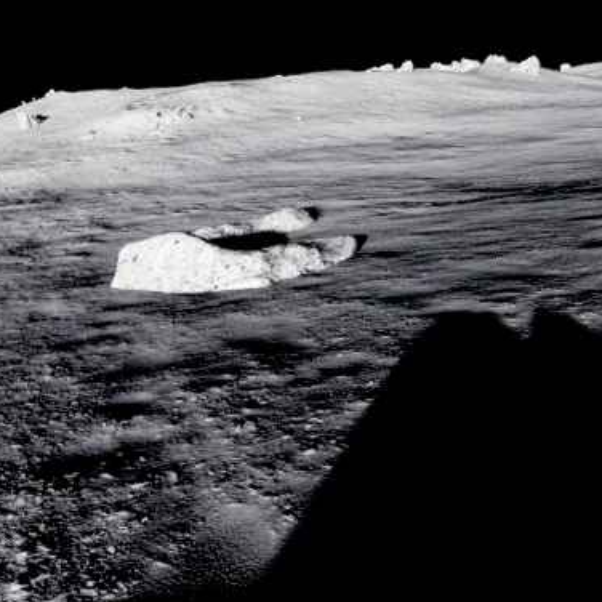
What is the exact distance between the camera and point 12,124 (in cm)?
7754

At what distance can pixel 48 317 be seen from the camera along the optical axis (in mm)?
10043

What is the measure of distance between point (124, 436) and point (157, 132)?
54.5 metres

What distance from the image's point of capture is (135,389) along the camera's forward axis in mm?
5688

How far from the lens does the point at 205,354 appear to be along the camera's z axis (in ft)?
21.4

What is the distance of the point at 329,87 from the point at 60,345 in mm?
67133

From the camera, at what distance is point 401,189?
2295cm

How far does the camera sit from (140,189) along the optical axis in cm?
3256

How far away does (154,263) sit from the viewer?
11174 millimetres

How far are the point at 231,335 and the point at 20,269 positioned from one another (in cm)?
1104

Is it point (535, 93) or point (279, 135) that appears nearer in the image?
point (279, 135)

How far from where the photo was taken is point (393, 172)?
29304mm

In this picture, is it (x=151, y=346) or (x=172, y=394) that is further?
(x=151, y=346)

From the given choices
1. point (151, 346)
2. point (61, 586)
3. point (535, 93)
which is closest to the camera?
point (61, 586)

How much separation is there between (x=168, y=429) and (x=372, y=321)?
10.7 feet

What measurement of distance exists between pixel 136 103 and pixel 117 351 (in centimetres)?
6705

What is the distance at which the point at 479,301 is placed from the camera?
23.0ft

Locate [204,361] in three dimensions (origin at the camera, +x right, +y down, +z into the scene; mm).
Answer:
(-1209, 753, 6291)

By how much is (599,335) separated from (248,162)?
3749 cm

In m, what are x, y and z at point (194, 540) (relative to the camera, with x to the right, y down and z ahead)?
(-0.66, 1.48, 3.04)

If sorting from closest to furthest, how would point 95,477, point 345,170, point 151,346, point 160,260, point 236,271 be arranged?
point 95,477 < point 151,346 < point 236,271 < point 160,260 < point 345,170

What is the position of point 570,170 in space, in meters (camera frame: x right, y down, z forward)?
(11.49, -5.51, 22.78)

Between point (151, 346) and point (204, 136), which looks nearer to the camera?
point (151, 346)
